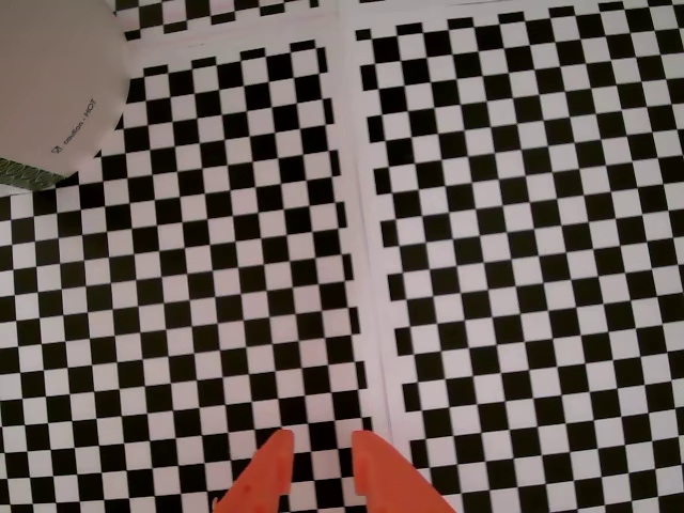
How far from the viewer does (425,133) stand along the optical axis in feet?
0.314

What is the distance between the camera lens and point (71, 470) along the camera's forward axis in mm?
95

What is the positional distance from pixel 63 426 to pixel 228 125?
89mm

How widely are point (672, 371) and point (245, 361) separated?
0.349 feet

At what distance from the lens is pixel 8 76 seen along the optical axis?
6.6cm

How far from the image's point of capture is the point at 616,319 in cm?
9.2

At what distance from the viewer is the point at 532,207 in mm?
94

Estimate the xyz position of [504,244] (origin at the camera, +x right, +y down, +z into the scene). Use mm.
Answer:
(42, -4, 94)

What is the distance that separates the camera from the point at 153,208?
9.8 centimetres

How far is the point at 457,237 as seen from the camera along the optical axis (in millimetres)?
94

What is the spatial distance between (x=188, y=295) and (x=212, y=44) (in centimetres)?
6.7

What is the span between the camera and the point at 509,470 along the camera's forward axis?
0.297 feet

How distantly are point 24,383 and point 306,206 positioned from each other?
8.8 cm

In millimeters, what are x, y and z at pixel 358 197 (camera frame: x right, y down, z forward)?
(5, -17, 96)

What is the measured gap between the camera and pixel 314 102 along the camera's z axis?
0.318ft

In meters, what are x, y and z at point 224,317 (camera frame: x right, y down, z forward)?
(-0.030, 0.014, 0.096)

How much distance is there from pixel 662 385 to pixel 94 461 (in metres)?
0.144

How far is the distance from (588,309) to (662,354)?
21 mm
